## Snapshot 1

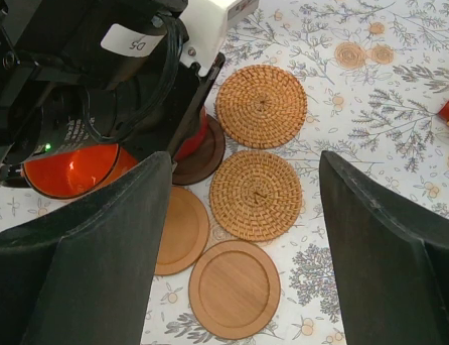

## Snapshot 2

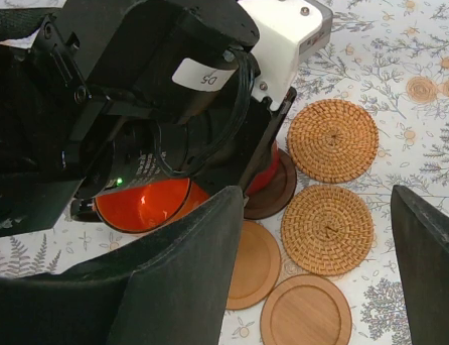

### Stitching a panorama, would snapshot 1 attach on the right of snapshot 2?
yes

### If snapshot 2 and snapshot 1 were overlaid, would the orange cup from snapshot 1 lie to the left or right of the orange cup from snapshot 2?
left

